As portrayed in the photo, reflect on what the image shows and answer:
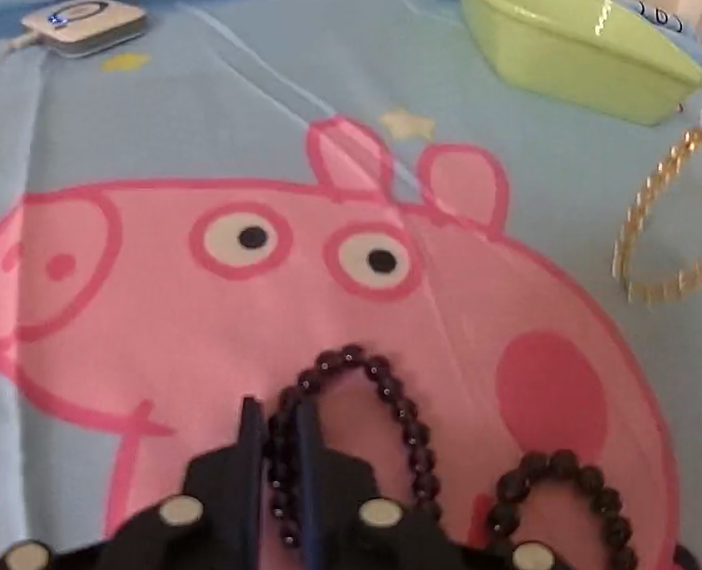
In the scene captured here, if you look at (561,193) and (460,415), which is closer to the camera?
(460,415)

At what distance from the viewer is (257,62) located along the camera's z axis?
0.247m

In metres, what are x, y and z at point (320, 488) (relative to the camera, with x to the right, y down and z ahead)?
(-0.005, 0.038, 0.086)

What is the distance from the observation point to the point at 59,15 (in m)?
0.251

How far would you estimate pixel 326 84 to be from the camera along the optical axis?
239 millimetres

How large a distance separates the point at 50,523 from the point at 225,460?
5.5 cm

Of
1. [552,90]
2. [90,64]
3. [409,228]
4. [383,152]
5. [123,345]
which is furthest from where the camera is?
[552,90]

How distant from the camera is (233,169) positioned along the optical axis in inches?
7.32

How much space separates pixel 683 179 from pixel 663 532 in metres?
0.228

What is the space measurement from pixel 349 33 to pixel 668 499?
0.297 m

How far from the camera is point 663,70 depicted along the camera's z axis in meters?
0.243

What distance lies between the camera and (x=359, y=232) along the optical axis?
17.6 centimetres

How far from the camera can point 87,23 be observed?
0.245 m

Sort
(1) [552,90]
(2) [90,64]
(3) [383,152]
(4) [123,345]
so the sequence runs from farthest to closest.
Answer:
(1) [552,90], (2) [90,64], (3) [383,152], (4) [123,345]

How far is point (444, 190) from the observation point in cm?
19.8

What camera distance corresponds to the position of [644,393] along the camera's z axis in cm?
15.3

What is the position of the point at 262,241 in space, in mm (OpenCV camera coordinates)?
(-30, -15, 165)

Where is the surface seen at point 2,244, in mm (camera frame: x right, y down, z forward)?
(-123, -16, 144)

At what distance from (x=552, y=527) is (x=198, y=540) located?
98 millimetres

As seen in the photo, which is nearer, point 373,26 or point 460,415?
point 460,415

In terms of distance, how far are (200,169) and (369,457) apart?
0.412 ft

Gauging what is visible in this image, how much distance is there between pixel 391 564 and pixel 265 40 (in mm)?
278

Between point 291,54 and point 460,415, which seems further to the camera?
point 291,54
